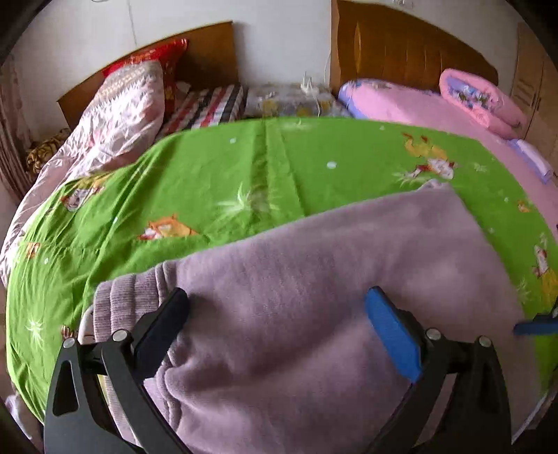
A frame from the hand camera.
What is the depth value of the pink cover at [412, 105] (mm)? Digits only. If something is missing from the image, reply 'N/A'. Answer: 734
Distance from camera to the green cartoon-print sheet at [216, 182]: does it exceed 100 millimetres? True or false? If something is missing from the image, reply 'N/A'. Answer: True
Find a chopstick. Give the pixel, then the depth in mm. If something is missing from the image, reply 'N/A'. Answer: N/A
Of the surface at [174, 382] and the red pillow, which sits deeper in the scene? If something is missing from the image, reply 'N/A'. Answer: red pillow
